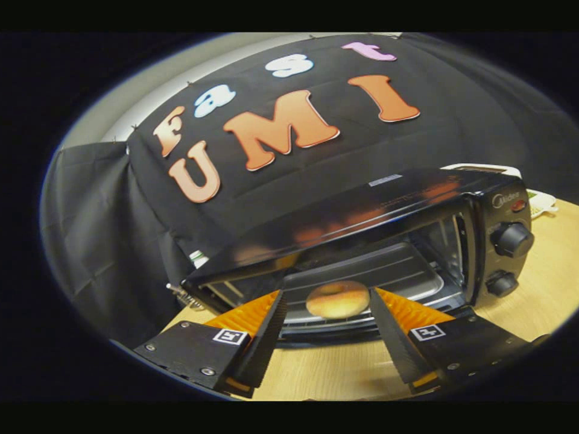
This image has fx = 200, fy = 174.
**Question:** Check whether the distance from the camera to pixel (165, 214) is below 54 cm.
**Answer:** nope

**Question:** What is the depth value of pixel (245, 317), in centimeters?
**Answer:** 10.7 cm

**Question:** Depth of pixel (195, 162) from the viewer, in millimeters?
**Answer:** 820 mm

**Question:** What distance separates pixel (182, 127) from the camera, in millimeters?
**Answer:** 774 mm

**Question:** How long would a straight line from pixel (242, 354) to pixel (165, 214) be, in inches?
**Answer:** 44.9 in

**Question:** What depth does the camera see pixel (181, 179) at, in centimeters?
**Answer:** 87.1 cm

